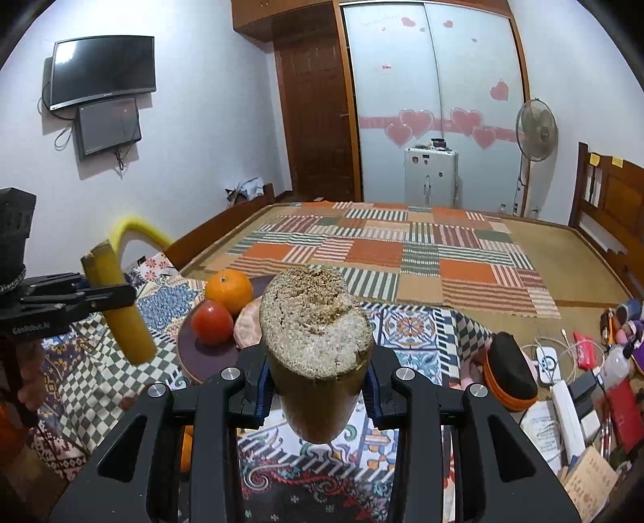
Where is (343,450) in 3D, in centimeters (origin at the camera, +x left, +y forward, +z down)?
(-2.3, 15.6, 14.4)

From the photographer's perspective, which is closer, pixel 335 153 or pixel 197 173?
pixel 197 173

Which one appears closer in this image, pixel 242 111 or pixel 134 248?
pixel 134 248

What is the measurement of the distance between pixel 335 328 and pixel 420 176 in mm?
1715

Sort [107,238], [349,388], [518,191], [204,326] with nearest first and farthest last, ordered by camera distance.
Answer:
[349,388]
[204,326]
[107,238]
[518,191]

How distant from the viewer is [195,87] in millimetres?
1359

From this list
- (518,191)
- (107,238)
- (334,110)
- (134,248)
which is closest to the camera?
(107,238)

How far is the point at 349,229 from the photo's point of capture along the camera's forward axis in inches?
39.39

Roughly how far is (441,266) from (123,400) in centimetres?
80.6

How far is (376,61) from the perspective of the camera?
4.715ft

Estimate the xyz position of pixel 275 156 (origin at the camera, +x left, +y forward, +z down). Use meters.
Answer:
(0.452, 2.635, -1.270)

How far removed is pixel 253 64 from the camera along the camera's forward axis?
192.8 cm

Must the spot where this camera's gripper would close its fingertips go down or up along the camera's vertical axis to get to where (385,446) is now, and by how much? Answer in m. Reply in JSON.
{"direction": "down", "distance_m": 0.105}

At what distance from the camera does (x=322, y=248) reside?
0.883m

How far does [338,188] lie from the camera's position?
8.926ft

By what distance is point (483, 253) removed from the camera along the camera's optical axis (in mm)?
730

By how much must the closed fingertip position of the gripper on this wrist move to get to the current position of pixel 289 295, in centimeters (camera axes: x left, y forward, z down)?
(1.0, -4.3, -2.6)

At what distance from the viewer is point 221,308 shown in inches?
9.96

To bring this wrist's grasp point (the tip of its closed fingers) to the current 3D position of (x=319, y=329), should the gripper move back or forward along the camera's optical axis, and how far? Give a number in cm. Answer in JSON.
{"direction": "back", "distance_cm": 5.3}

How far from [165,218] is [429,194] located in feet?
5.807

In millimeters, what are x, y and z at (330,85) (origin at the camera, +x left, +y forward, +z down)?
(-166, 2126, -1925)

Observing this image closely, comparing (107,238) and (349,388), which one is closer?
(349,388)

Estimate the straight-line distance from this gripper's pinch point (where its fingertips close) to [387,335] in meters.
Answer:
0.159

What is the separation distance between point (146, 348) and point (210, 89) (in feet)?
7.010

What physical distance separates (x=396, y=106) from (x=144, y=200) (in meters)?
1.934

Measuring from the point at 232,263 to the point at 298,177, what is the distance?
2236 mm

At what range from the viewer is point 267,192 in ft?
4.660
